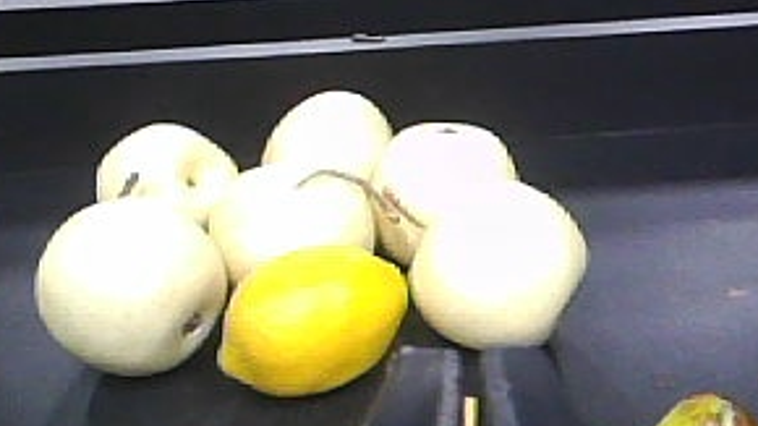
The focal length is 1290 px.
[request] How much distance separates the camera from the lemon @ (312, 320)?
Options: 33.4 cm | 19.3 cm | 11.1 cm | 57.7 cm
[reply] 57.7 cm
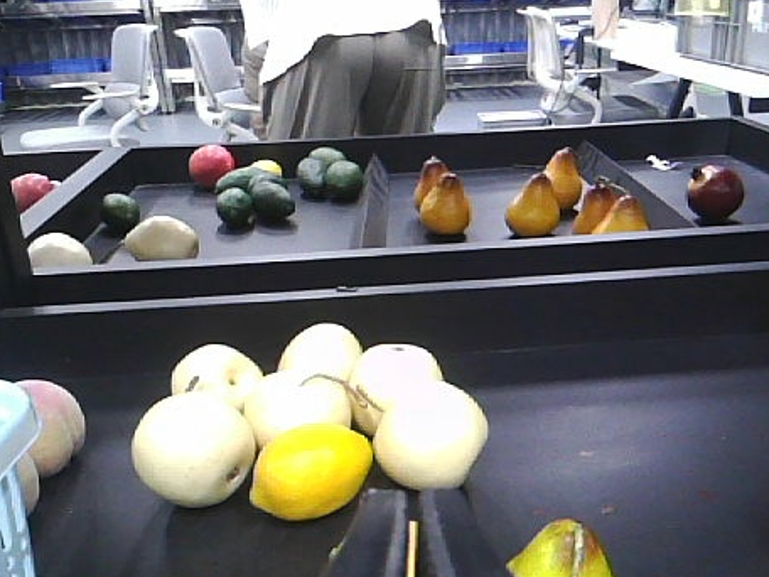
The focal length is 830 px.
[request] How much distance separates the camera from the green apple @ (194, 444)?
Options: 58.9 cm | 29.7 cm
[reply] 58.9 cm
